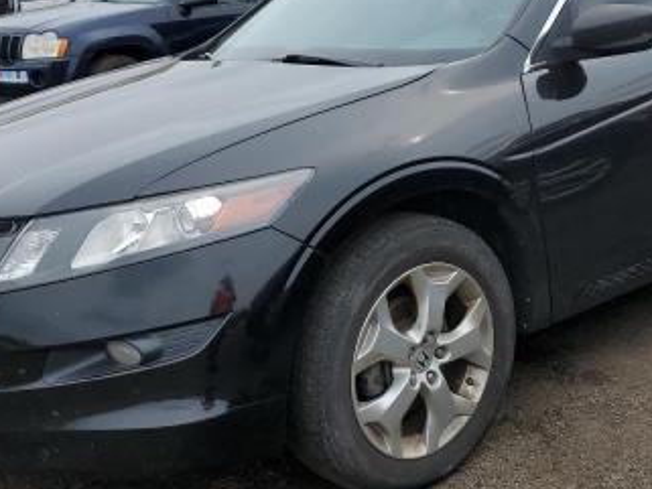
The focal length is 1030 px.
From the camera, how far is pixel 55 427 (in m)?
2.43

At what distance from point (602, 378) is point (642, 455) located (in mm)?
548

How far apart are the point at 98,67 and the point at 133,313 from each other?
21.1 ft

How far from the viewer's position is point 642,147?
3.22 meters

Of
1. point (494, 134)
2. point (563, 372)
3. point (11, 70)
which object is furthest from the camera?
point (11, 70)

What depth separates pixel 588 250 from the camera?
3145 mm

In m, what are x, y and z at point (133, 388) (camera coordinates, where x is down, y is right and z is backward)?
(0.33, -0.44, -2.40)

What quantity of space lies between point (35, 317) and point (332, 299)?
0.69 meters

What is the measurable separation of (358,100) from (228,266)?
0.65 m

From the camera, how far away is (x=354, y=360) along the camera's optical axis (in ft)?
8.48

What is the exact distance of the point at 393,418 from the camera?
267cm

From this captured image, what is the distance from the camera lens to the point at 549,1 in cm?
316

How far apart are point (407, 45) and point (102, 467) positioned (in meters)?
1.59

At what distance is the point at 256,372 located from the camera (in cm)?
246

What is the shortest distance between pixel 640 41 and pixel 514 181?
0.58m

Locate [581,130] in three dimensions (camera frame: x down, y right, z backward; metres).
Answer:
(-0.34, 0.77, -3.07)

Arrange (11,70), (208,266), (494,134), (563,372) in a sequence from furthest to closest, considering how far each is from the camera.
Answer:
(11,70) > (563,372) > (494,134) > (208,266)

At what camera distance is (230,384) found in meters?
2.44

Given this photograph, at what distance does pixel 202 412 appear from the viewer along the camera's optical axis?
2439 mm

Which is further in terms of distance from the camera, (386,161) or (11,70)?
(11,70)

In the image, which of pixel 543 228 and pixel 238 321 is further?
pixel 543 228

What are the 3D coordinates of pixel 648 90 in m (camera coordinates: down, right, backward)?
(-0.50, 1.04, -3.26)

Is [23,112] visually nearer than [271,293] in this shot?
No
